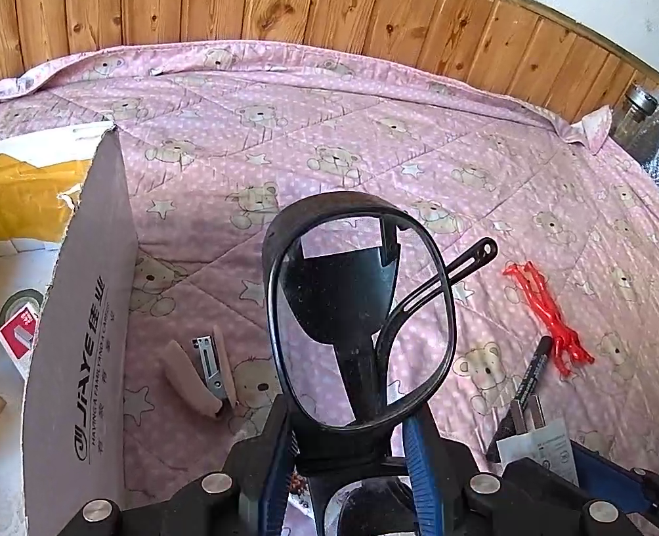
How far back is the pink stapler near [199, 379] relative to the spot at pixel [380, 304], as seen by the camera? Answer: about 13.2 centimetres
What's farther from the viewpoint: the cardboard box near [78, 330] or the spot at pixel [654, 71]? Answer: the spot at pixel [654, 71]
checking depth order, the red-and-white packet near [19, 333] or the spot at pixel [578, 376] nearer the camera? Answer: the red-and-white packet near [19, 333]
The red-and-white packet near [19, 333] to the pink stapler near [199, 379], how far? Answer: about 14.5 centimetres
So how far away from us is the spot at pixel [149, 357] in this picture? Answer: about 26.4 centimetres
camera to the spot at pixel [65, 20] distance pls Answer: about 42.2 centimetres
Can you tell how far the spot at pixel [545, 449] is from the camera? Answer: about 13.9 centimetres
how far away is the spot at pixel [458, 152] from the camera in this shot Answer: about 52.2 centimetres
